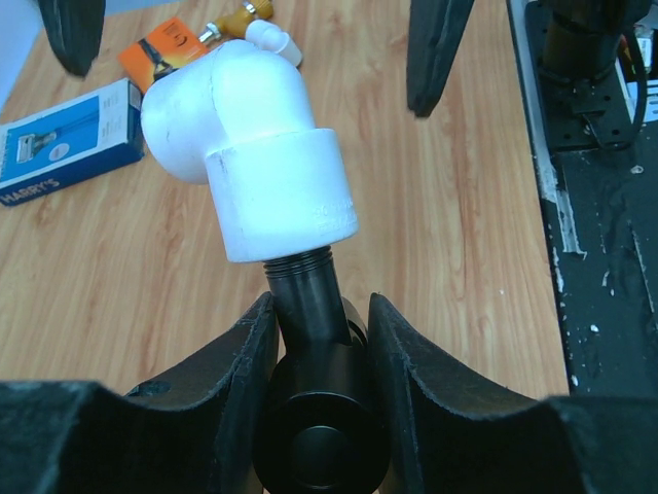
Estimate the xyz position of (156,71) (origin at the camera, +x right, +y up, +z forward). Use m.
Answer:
(-0.221, 0.225, 0.569)

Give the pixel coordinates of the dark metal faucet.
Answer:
(321, 453)

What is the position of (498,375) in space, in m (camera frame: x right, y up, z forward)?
(0.131, -0.099, 0.342)

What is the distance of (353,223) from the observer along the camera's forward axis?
11.6 centimetres

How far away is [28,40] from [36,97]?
159 mm

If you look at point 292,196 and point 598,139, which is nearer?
point 292,196

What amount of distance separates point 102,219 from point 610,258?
0.512 metres

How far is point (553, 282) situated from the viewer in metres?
0.365

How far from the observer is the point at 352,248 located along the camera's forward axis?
418mm

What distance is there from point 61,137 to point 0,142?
9.0 cm

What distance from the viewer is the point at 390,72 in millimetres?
505

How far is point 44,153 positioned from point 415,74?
1.846ft

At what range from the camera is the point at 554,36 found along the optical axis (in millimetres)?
412

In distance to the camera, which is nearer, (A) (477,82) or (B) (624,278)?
(B) (624,278)

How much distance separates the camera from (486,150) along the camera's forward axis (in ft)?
1.418

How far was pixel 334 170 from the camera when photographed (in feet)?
0.369

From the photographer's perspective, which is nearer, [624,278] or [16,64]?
[624,278]

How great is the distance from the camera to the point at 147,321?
0.435 m

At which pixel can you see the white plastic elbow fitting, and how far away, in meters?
(254,154), 0.104 meters
